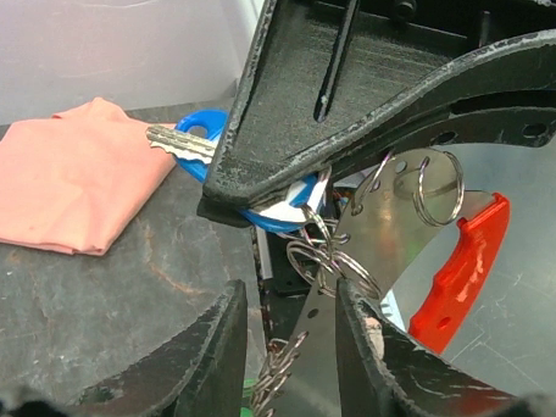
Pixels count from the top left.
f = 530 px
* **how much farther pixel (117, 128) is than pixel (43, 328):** 0.18 m
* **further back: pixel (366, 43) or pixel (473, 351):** pixel (473, 351)
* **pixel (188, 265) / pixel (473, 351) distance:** 0.30 m
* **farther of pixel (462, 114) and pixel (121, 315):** pixel (121, 315)
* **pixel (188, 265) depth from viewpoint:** 0.57 m
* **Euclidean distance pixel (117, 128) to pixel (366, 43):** 0.60 m
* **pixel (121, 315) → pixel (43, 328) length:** 0.08 m
